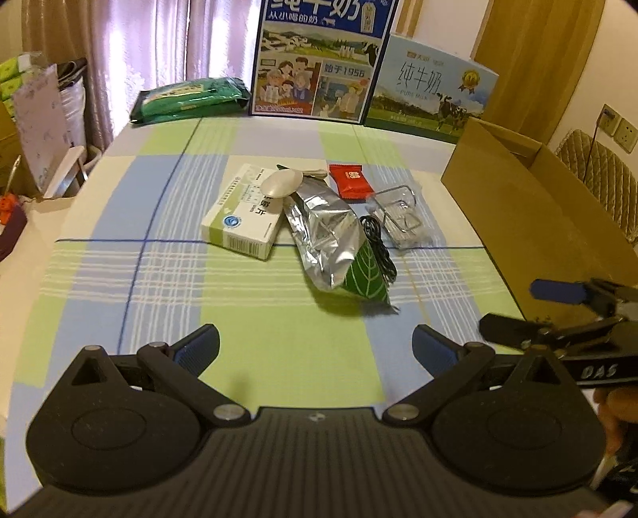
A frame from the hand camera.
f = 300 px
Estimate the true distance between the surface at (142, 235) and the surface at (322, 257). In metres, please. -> approximately 0.195m
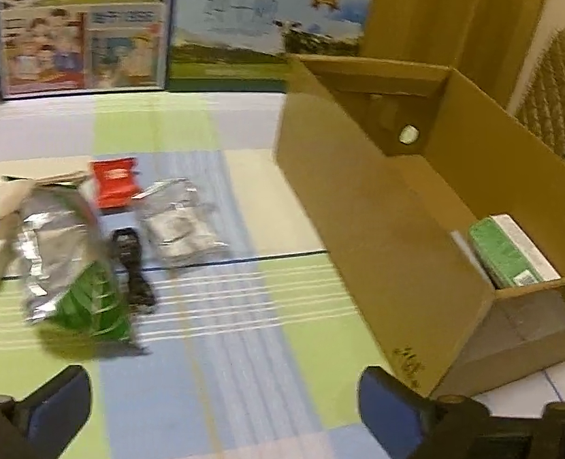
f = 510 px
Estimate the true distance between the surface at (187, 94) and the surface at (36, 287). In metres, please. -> approximately 0.396m
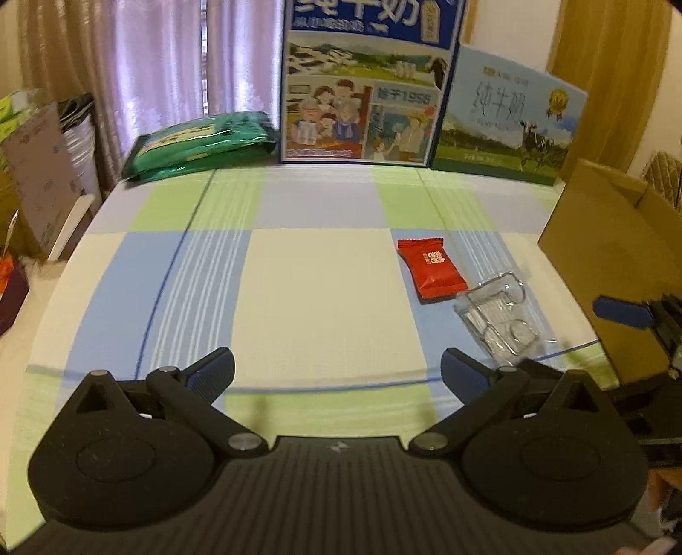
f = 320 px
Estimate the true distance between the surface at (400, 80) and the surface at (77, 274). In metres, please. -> approximately 0.438m
